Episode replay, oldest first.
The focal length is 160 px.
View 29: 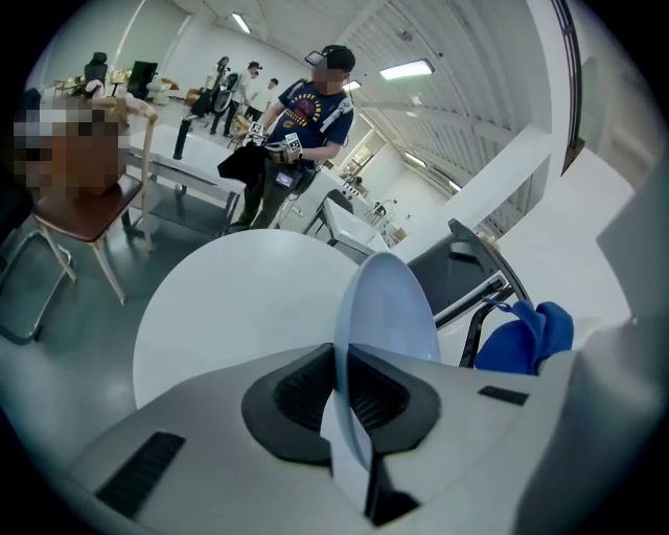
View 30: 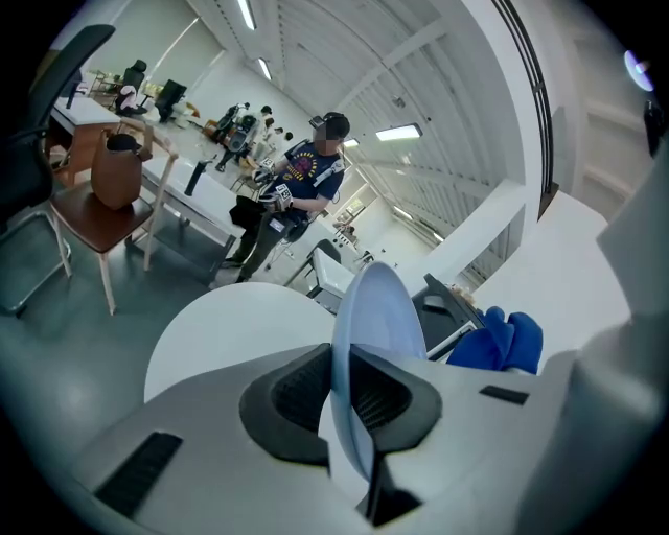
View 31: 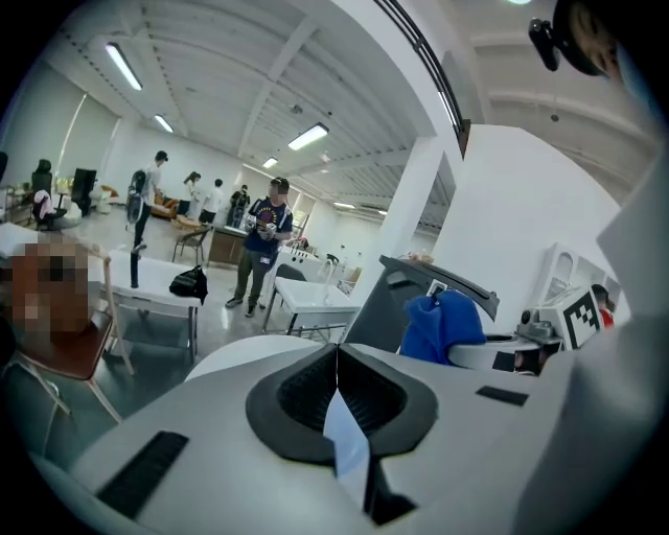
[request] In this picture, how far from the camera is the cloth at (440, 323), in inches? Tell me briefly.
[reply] Around 5.9 inches.
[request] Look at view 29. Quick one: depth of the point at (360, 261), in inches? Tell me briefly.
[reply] The camera is 47.3 inches from the point at (360, 261).
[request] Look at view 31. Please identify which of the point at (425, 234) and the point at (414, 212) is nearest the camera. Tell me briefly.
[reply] the point at (414, 212)
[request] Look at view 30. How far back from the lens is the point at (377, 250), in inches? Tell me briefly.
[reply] Somewhere near 201.1 inches.
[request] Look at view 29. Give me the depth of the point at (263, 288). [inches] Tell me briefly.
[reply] 8.6 inches.
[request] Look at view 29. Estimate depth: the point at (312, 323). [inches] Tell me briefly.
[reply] 9.4 inches.
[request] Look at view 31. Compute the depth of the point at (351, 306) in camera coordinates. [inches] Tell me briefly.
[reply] The point at (351, 306) sits about 53.5 inches away.
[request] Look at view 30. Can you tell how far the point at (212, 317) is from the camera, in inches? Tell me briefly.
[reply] About 8.7 inches from the camera.
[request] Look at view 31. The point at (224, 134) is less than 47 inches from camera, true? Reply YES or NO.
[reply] NO
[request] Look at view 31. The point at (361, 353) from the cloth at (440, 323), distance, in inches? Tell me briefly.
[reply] roughly 4.6 inches
